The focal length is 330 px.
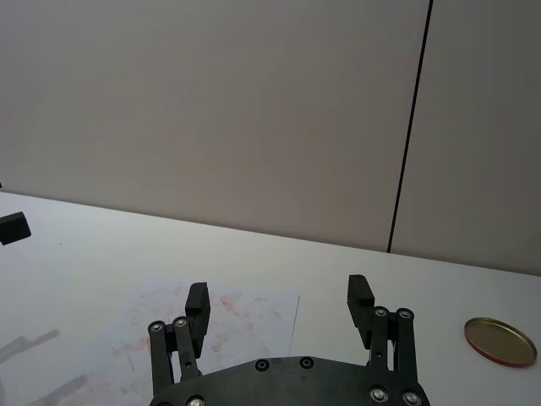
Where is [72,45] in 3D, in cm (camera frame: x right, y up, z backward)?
(-34.7, 27.3, -57.0)

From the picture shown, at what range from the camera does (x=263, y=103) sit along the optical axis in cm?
53.6

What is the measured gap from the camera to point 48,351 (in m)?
0.332

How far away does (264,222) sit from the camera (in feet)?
1.977

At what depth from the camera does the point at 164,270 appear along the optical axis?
18.52 inches

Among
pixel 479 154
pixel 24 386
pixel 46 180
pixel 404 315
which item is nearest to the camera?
pixel 404 315

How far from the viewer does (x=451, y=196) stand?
517 millimetres

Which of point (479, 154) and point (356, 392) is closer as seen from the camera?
point (356, 392)

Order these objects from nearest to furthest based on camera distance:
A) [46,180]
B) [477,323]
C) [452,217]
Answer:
1. [477,323]
2. [452,217]
3. [46,180]

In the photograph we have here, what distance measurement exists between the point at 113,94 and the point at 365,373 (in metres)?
0.629

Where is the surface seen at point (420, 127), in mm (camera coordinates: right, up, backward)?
(223, 114, -496)

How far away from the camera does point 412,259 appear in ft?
1.726

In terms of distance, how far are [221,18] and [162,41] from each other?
10.9 cm

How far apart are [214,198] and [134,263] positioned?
0.186 metres

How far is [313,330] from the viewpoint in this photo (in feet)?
1.230

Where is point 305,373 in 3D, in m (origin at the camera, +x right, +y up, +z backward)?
(0.010, -0.050, -0.096)

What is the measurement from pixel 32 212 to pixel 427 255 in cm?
72.3

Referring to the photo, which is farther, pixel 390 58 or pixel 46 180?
pixel 46 180

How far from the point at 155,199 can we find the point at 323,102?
1.180 ft

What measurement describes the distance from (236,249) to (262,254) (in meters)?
0.045

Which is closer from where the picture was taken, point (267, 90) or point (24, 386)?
point (24, 386)

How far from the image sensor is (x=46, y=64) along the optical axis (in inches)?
23.36

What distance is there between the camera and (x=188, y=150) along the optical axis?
0.590 metres
